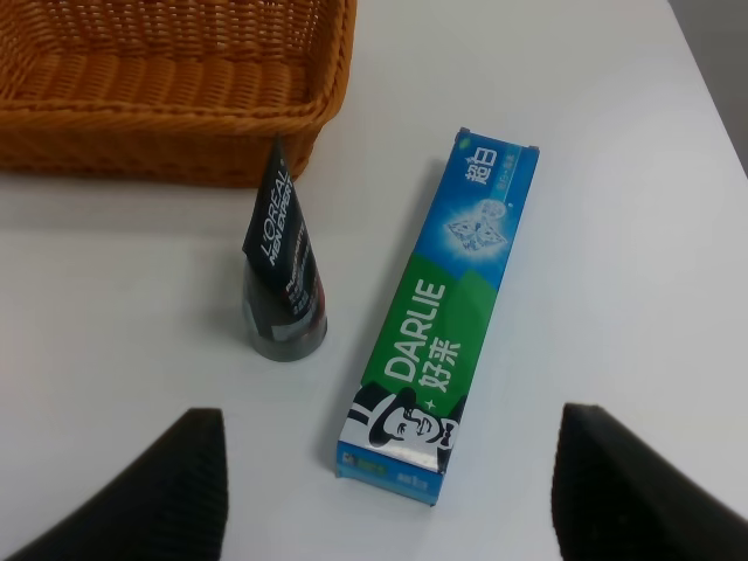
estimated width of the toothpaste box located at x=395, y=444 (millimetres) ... 54
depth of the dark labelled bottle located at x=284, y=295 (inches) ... 14
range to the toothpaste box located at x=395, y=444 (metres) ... 0.35
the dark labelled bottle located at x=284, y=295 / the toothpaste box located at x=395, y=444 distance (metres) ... 0.09
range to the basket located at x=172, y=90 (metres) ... 0.54
